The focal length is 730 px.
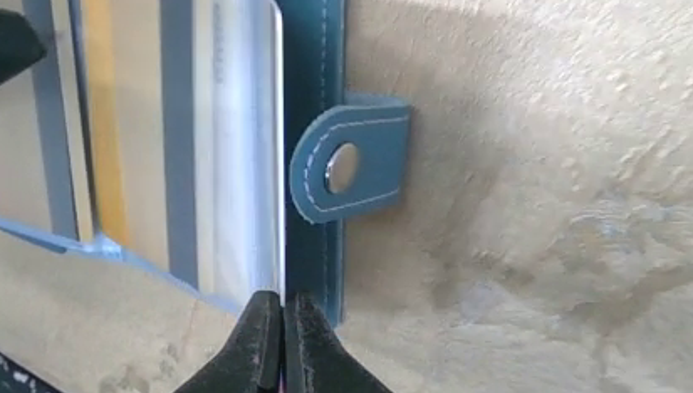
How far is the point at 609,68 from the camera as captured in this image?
0.14 m

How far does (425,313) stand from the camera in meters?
0.17

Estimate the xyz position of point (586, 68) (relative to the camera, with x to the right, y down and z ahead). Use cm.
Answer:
(4.4, -2.4, 14.1)

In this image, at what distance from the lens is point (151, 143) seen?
0.18 metres

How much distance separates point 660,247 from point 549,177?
0.080ft

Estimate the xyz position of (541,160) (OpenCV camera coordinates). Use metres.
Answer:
(0.039, -0.007, 0.150)

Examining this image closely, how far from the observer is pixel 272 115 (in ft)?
0.53

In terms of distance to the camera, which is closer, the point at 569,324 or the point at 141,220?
the point at 569,324

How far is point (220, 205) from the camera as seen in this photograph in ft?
0.57

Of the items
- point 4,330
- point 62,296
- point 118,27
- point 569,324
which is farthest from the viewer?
point 4,330

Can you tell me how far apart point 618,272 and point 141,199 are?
0.12 meters

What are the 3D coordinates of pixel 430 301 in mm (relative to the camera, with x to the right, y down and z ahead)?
(19, 25, 173)

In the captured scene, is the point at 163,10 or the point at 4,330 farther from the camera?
the point at 4,330

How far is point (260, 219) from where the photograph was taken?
0.558 ft

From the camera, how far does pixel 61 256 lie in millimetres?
247

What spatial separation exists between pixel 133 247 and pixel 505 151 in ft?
0.35

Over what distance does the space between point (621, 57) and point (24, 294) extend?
225 millimetres

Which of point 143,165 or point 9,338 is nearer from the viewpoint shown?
point 143,165

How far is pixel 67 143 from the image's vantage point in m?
0.20

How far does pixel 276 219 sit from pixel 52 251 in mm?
115

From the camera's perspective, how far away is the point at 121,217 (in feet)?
0.66

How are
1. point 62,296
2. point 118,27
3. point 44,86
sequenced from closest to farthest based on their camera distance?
point 118,27
point 44,86
point 62,296

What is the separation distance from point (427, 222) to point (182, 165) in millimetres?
62
